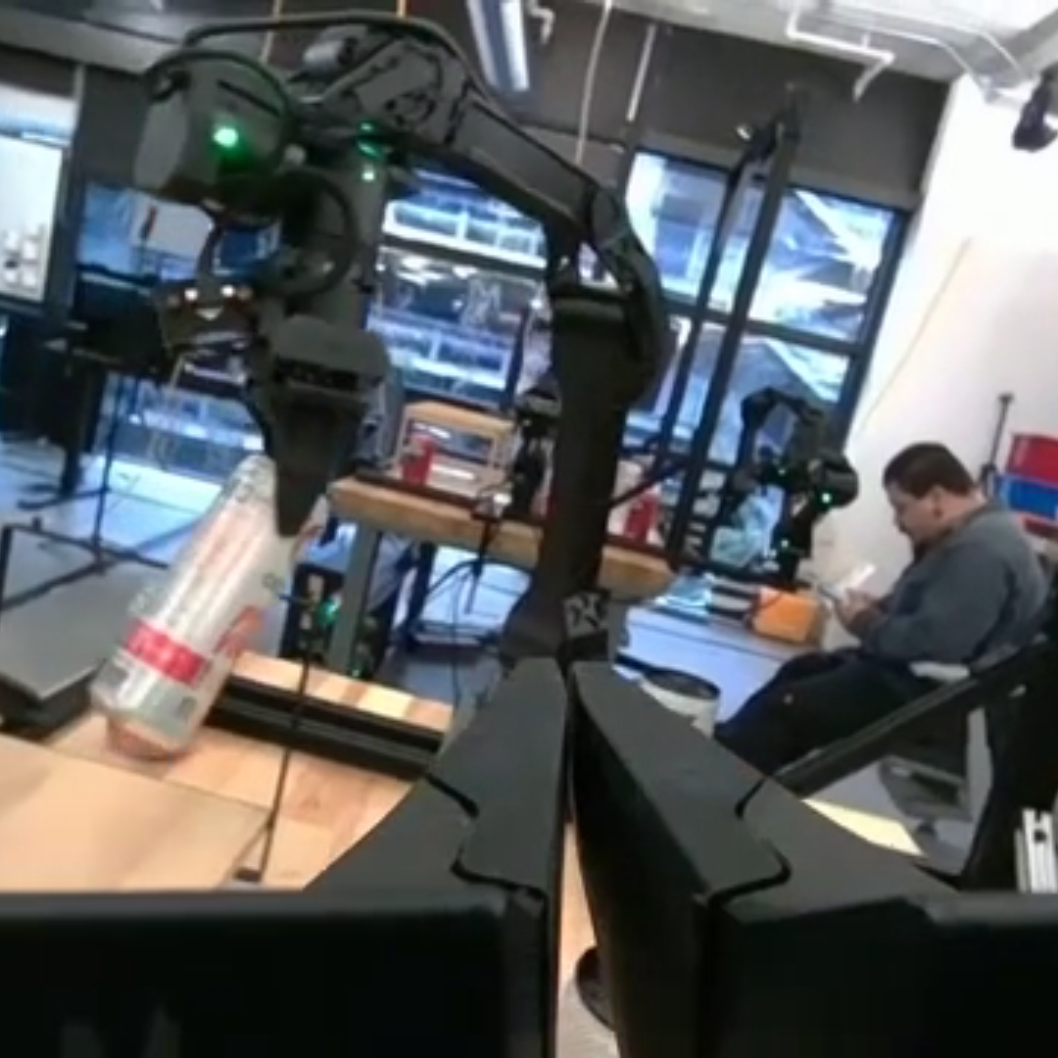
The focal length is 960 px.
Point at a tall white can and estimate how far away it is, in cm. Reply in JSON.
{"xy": [195, 612], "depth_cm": 49.8}
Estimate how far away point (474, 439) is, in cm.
251.4
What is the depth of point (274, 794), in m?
0.69
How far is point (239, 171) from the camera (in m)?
0.48
